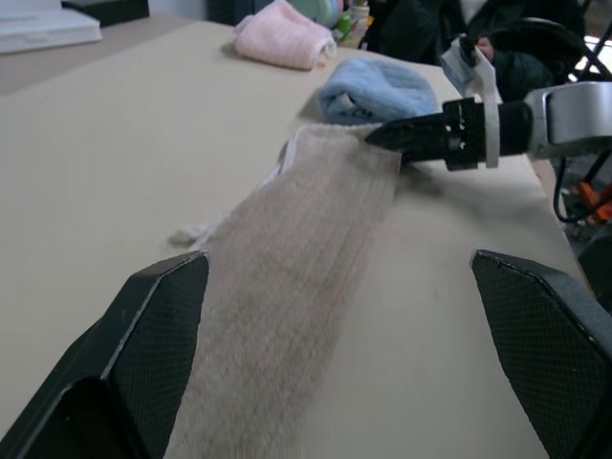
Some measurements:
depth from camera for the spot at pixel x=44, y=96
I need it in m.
0.412 m
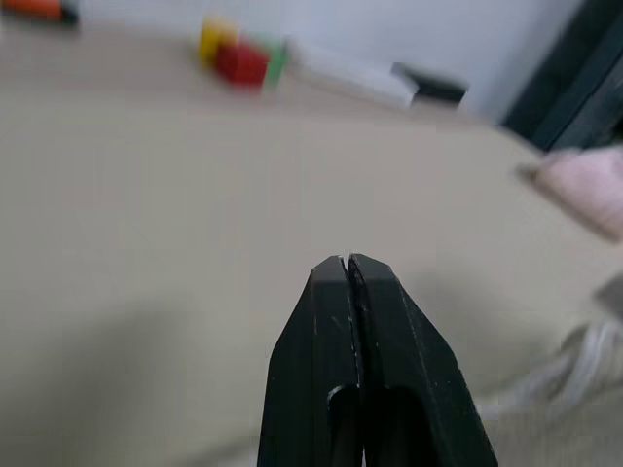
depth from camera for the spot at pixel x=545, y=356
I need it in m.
0.233 m
